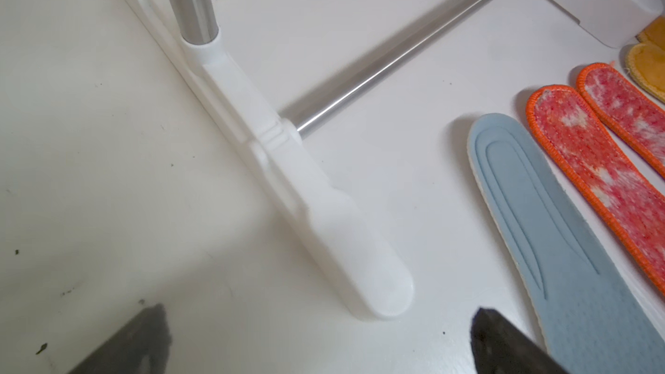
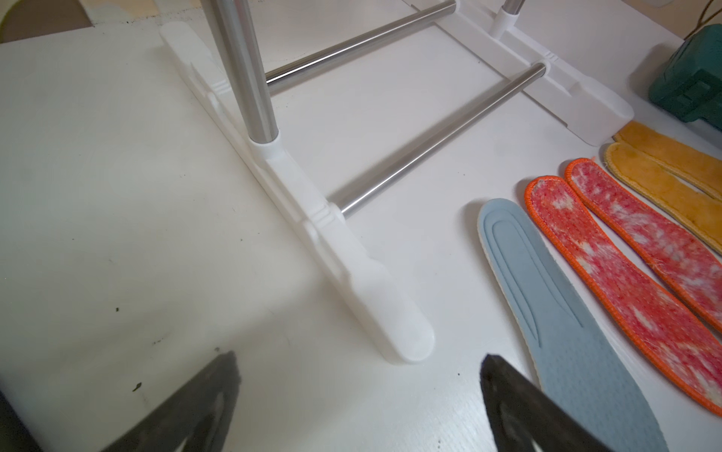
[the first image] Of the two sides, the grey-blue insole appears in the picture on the right.
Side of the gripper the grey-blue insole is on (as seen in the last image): right
